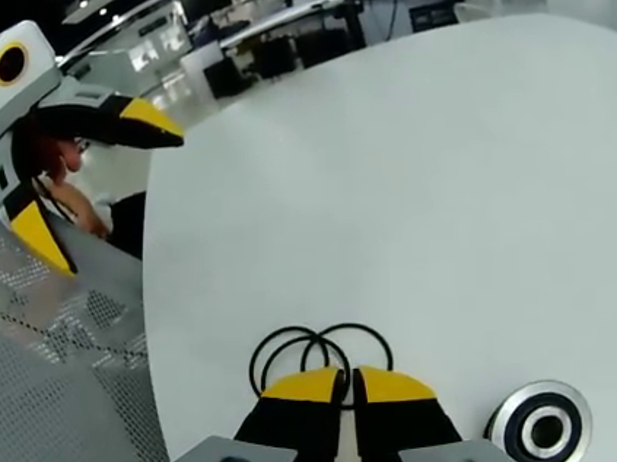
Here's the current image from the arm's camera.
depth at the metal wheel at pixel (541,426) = 6.6 centimeters
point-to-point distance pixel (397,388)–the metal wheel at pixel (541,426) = 5.6 centimeters
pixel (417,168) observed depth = 21.4 centimeters
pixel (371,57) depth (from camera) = 46.4 centimeters
